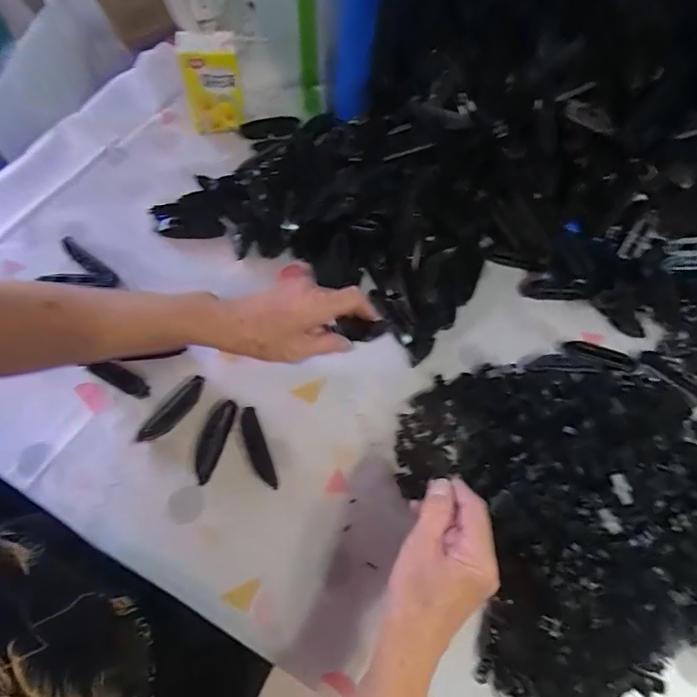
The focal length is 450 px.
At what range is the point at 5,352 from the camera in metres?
0.343

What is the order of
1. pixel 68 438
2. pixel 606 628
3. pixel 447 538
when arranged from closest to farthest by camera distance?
pixel 447 538, pixel 606 628, pixel 68 438

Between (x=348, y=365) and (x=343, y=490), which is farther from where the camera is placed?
(x=348, y=365)

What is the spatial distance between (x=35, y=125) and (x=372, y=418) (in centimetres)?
90.2

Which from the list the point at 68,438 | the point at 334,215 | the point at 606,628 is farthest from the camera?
the point at 334,215

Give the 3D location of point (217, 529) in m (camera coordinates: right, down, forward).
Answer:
(-0.117, 0.161, 0.401)

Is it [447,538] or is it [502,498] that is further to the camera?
[502,498]

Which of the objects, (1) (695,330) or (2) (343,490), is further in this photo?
(1) (695,330)

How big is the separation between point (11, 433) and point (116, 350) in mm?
150

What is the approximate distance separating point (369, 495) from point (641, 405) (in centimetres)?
28.8

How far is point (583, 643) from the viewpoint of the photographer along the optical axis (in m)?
0.370

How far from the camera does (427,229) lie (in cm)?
49.8

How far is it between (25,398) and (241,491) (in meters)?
0.225

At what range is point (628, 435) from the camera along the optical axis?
0.429 m

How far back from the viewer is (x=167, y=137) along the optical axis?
54.9 cm

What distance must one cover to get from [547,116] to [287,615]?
22.74 inches

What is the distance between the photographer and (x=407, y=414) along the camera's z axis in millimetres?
462

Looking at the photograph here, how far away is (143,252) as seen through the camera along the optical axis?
512 mm

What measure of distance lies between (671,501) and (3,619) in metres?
0.529

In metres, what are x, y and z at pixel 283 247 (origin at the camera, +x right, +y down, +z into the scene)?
(-0.075, -0.116, 0.518)

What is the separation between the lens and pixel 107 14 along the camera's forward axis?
906mm

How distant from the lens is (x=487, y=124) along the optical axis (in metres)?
0.509

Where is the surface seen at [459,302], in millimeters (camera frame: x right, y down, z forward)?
(126, -52, 512)
